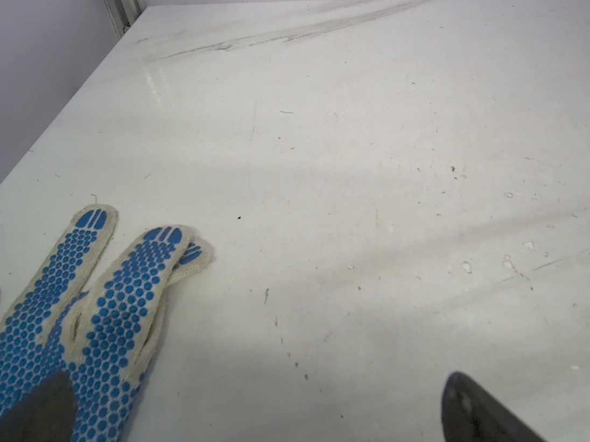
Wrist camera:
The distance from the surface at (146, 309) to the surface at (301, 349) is 2.8 in.
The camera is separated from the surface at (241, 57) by 12.2 in.
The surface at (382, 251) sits 7.6 in from the camera.
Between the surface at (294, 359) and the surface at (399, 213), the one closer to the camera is the surface at (294, 359).
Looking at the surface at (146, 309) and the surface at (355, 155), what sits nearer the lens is the surface at (146, 309).
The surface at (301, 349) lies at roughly 6.6 in from the camera.
